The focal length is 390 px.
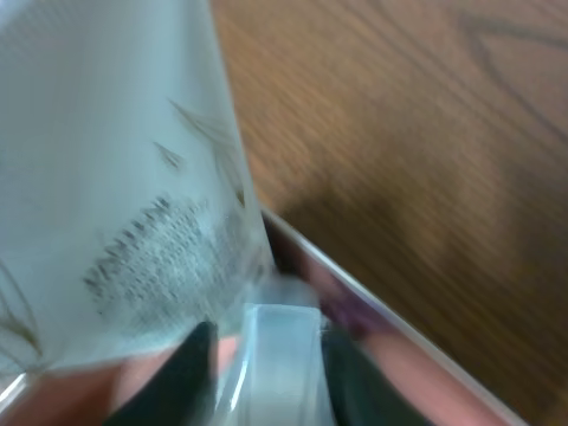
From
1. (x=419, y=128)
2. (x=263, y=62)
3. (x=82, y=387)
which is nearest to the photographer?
(x=82, y=387)

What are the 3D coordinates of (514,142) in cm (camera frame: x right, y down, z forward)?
(14.9, -4.6, 25.3)

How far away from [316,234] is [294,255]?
7.8cm

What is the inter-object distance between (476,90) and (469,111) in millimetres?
18

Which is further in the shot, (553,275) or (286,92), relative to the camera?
(286,92)

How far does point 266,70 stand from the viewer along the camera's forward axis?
279 mm

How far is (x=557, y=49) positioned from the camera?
27.1cm

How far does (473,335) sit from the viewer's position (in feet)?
0.726

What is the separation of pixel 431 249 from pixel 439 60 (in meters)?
0.136

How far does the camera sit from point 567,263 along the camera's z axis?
0.230 meters

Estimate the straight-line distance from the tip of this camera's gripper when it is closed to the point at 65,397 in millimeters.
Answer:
144

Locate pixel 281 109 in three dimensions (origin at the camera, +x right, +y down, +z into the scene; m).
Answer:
(-0.002, -0.073, 0.269)

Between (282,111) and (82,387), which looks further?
(282,111)

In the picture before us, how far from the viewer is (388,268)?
235mm

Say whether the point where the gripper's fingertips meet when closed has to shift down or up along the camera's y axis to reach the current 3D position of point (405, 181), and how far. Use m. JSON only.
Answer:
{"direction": "up", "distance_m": 0.054}

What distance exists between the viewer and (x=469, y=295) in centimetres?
22.8

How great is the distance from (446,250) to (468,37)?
6.21 inches

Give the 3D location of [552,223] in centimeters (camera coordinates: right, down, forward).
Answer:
(16.2, 0.6, 23.7)

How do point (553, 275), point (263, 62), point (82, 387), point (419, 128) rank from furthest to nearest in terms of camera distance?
point (263, 62)
point (419, 128)
point (553, 275)
point (82, 387)

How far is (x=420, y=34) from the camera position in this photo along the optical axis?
281 mm

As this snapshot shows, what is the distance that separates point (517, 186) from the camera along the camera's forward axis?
0.245 m

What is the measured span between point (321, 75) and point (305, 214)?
0.344ft

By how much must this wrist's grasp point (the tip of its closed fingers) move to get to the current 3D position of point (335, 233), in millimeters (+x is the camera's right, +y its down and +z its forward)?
(36, -21, 147)

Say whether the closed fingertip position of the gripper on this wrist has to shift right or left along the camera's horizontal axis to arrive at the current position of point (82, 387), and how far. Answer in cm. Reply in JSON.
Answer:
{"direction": "left", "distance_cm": 9.9}

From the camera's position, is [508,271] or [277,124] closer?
[508,271]

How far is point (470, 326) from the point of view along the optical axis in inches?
8.77

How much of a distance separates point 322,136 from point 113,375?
0.641 ft
